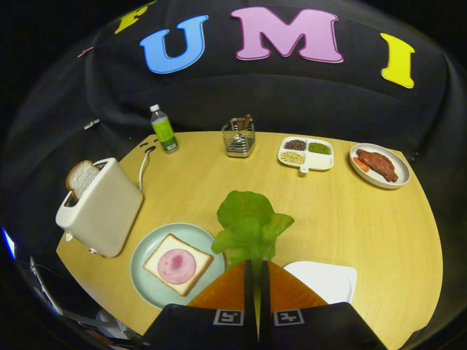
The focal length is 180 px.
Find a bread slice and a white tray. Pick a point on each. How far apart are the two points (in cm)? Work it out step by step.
Bread slice: at (171, 242), depth ≈ 29.6 cm
White tray: at (318, 161), depth ≈ 47.2 cm
Gap across the image ≈ 39.2 cm
Depth gap = 47.2 − 29.6 = 17.6 cm
Straight-line distance = √(gap across the image² + depth gap²) = √(39.2² + 17.6²) = 43.0 cm
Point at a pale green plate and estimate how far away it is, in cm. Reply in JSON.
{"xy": [154, 291], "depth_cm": 23.5}
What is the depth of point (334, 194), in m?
0.403
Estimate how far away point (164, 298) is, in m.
0.226
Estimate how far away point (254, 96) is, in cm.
56.2
